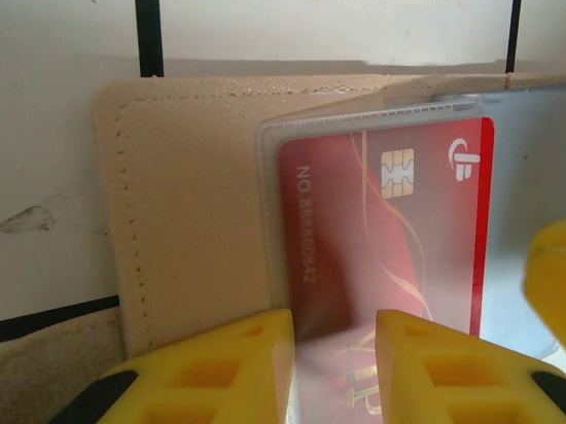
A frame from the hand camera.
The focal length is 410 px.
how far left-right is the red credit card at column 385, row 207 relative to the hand Right: 1.2 centimeters
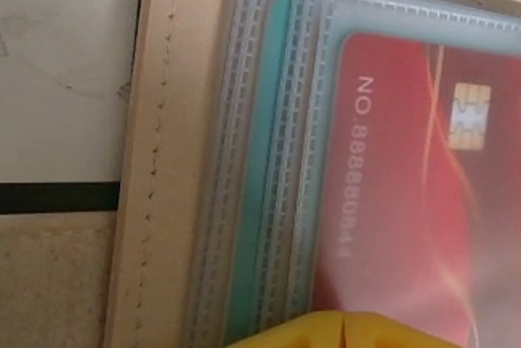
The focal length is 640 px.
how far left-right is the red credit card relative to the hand Right: 1.7 centimeters
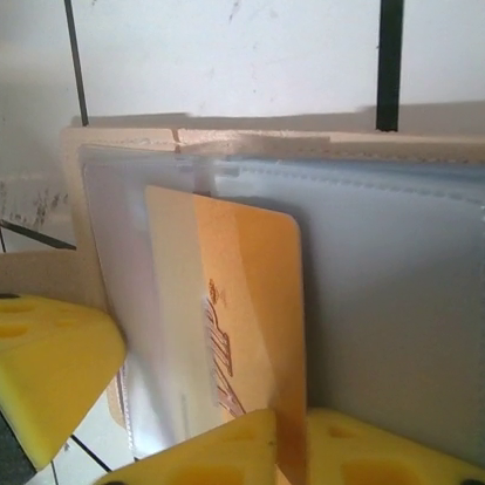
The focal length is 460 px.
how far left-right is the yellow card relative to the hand Left: 1.3 centimeters
